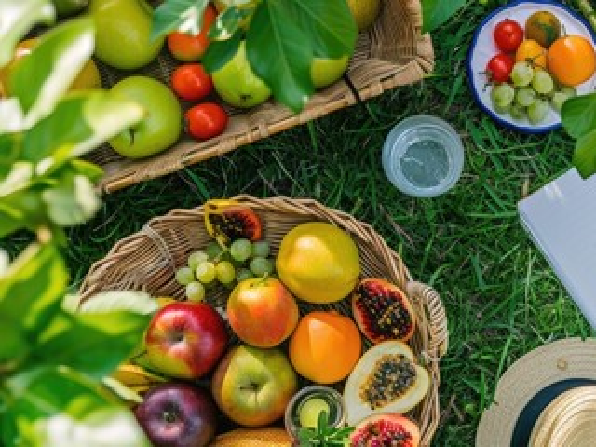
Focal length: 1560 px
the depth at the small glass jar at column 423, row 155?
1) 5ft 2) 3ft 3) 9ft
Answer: 1
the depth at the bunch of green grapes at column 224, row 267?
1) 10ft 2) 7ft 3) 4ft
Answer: 3
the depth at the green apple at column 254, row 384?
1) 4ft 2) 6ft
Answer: 1
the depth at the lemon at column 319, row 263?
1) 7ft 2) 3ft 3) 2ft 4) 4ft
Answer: 4
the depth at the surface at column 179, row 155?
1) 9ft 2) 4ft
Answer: 2
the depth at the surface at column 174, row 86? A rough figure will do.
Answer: 4ft
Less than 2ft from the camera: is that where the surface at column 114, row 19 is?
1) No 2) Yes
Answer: 1
